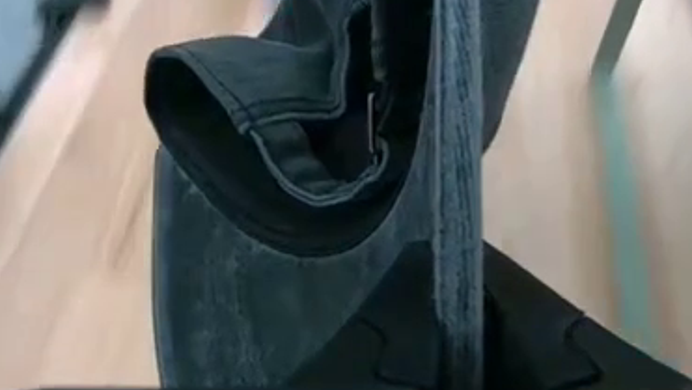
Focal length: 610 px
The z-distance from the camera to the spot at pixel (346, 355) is 6.5 centimetres.
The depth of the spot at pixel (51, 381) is 33.0 centimetres.
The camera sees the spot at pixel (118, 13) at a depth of 48.7 centimetres.
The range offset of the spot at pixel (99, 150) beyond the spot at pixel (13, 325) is 6.2 centimetres.
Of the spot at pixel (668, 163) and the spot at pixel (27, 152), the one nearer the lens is the spot at pixel (668, 163).
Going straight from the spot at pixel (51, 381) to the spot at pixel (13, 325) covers 4.5 centimetres.
